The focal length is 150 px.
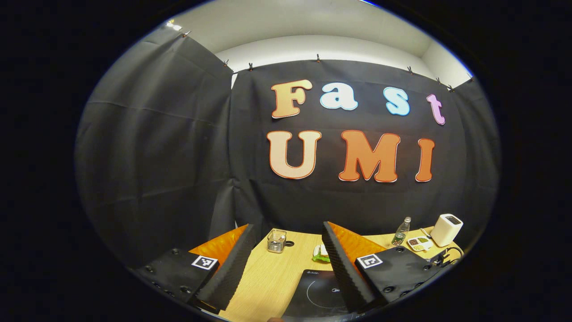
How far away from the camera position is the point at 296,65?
0.80 meters

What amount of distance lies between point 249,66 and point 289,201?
123.6 centimetres

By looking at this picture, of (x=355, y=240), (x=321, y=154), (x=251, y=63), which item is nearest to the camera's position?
(x=355, y=240)

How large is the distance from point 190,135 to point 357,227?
1069mm

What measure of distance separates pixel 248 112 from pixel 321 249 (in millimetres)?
1013

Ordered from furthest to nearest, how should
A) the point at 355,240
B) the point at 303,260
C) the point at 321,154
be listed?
1. the point at 321,154
2. the point at 303,260
3. the point at 355,240

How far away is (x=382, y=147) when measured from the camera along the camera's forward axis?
0.63 m

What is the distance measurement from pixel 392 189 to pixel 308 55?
1143mm

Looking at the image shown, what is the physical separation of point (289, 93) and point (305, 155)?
1.526ft

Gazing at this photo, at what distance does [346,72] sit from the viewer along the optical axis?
67.9 cm

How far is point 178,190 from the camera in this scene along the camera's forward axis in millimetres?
509

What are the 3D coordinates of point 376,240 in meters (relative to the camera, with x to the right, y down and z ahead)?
(0.510, 0.497, 0.562)

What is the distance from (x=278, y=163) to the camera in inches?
33.79

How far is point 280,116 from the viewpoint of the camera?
0.84m

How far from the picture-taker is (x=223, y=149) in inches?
33.68

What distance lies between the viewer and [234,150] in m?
0.91

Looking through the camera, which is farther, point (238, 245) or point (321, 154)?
point (321, 154)

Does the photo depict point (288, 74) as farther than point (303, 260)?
Yes

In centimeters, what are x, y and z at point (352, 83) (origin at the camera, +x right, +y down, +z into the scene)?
(40.3, -53.7, 67.3)

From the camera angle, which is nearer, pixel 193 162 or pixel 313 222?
pixel 193 162

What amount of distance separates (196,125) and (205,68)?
458mm

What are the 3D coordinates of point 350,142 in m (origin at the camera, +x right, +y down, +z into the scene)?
(0.341, -0.117, 0.696)

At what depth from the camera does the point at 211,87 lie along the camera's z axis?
707 mm
